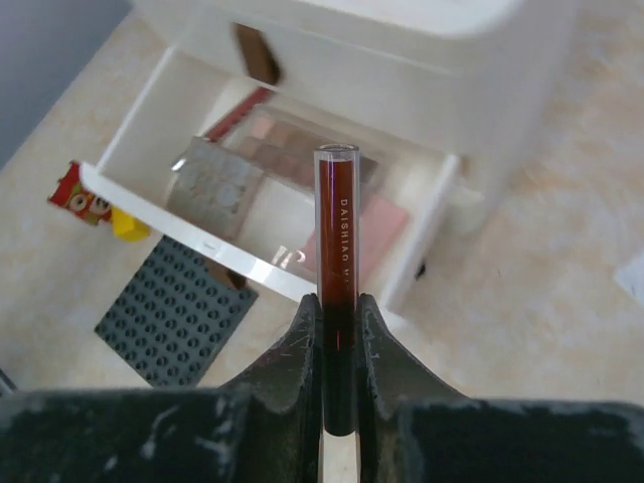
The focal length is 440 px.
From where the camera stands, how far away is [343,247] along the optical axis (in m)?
0.126

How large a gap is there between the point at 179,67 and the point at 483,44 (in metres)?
0.262

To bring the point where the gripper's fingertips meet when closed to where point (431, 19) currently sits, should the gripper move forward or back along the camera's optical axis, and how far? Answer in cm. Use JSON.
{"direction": "forward", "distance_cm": 1.9}

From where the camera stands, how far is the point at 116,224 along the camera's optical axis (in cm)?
47.1

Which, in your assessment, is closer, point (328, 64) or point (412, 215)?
point (328, 64)

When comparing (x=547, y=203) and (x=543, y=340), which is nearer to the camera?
(x=543, y=340)

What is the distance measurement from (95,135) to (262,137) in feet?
0.986

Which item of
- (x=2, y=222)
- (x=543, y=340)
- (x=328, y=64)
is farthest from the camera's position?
(x=2, y=222)

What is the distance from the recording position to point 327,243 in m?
0.126

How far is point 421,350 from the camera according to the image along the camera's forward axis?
0.368m

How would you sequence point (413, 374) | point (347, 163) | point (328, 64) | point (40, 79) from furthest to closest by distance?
point (40, 79) → point (328, 64) → point (347, 163) → point (413, 374)

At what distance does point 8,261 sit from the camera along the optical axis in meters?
0.532

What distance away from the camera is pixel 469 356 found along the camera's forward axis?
355 millimetres

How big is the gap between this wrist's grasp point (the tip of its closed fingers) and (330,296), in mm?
21

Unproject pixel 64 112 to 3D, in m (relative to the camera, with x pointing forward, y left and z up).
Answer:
(0.580, 0.328, 0.166)

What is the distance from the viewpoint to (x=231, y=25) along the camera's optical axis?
24.9cm

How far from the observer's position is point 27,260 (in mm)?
524

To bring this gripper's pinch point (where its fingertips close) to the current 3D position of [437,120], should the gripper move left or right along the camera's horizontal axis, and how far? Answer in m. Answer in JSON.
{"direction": "right", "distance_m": 0.053}

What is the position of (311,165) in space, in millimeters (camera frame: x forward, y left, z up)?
(341, 8, 59)

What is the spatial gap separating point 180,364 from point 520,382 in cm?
30.5

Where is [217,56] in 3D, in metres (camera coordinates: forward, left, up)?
(0.304, 0.071, 0.126)

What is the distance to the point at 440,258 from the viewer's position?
0.387m

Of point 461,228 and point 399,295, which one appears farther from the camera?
point 461,228

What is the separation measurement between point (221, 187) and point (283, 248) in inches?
2.68

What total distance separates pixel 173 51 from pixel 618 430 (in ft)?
1.230

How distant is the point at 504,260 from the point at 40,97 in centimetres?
64.9

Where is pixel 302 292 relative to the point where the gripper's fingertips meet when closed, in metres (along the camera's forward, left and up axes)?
(0.110, 0.019, -0.009)
